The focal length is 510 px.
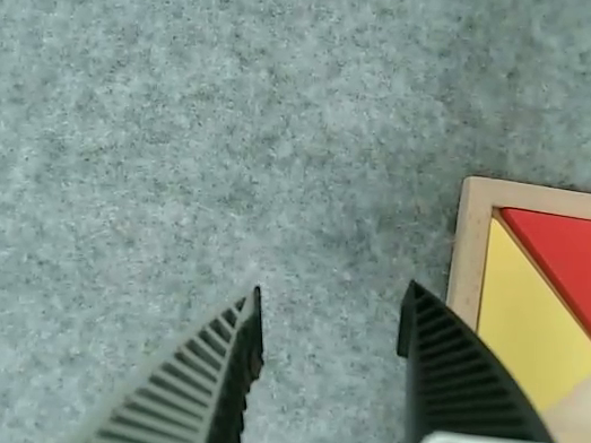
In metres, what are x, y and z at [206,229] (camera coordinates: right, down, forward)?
(-0.034, 0.003, 0.197)

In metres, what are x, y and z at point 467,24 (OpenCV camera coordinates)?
(0.068, -0.078, 0.203)

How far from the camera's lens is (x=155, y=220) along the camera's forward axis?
19.7 cm

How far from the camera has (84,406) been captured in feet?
0.635

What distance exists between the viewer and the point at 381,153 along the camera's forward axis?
200 mm

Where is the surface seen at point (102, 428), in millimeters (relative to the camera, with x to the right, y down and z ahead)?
(-31, 34, 84)

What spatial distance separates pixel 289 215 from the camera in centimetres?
19.8

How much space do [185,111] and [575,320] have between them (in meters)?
0.168

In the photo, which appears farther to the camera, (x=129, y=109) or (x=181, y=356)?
(x=129, y=109)

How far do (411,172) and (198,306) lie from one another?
98mm

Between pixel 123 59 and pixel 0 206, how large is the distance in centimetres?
7.2

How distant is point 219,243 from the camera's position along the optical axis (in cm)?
19.7

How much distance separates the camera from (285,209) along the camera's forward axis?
0.198 meters

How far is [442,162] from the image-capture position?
0.199 meters

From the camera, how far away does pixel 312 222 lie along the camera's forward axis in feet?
0.648

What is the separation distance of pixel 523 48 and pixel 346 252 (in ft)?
0.355

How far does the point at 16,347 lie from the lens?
0.195m

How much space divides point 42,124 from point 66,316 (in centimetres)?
7.3

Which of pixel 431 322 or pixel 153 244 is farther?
pixel 153 244

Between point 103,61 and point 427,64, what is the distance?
4.95 inches
